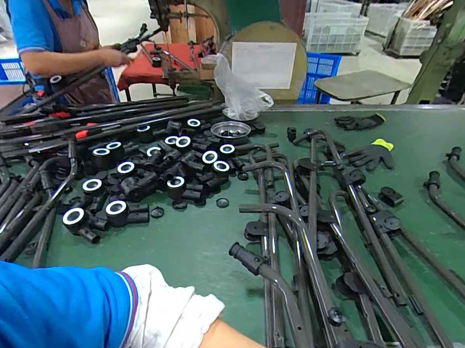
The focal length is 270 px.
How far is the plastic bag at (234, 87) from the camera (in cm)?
108.3
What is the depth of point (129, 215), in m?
0.682
